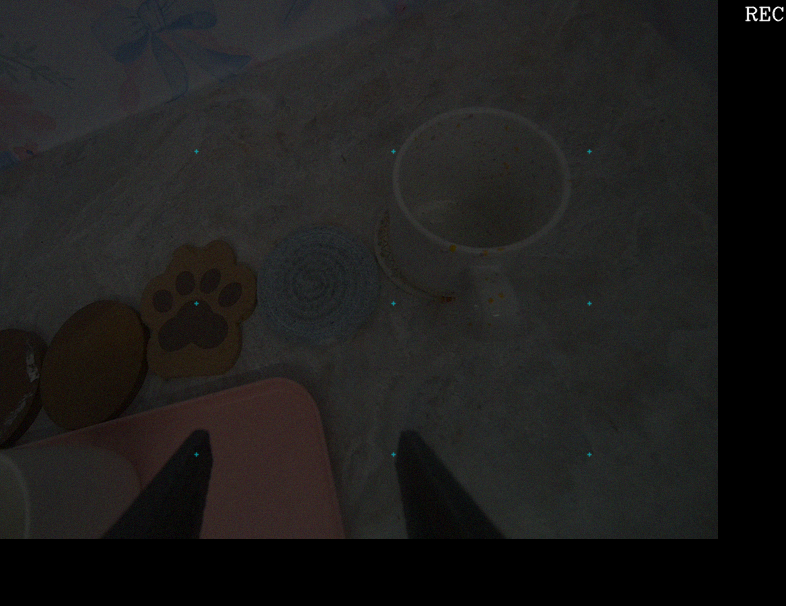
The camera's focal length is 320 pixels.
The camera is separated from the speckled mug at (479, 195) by 10 inches.
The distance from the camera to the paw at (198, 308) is 11 inches.
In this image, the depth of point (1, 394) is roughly 10 inches.
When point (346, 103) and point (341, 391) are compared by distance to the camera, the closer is point (341, 391).
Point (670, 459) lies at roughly 9 inches from the camera.
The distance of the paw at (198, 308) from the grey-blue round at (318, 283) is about 4 inches.
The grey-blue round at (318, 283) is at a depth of 11 inches.
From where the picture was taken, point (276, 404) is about 10 inches away.
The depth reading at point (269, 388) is 10 inches.
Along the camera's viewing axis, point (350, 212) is 12 inches out.
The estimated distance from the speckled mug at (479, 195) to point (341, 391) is 7 inches.
